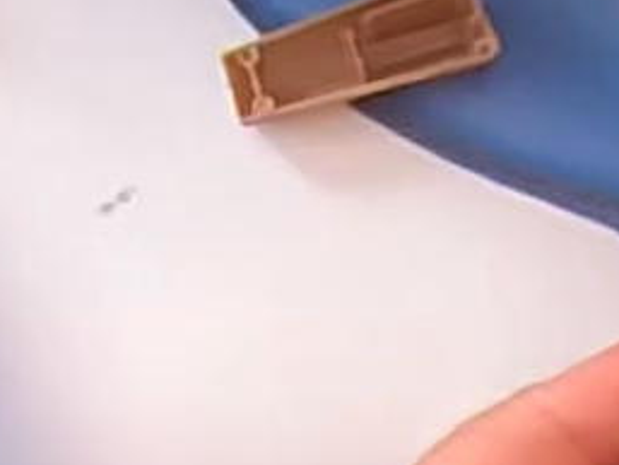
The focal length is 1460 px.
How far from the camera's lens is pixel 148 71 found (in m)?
0.28

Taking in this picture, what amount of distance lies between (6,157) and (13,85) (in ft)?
0.05

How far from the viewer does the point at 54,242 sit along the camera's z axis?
27.6 centimetres

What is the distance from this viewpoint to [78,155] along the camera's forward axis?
11.02 inches

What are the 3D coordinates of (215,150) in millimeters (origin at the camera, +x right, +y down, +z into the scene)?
(-18, -15, 279)

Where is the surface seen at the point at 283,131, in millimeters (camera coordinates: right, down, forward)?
(-5, -19, 279)

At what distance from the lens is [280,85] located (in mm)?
276

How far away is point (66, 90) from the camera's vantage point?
284 mm

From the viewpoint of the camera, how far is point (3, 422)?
270mm

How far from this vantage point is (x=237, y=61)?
27.7 centimetres

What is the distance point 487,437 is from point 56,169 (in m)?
0.10

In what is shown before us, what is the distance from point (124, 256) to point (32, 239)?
0.057 feet

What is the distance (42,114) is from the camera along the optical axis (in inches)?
11.15

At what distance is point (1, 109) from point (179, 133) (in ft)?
0.11

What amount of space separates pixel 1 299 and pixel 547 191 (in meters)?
0.10

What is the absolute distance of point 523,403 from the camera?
0.22 meters

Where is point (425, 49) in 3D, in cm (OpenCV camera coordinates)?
(2.2, -3.4, 27.2)
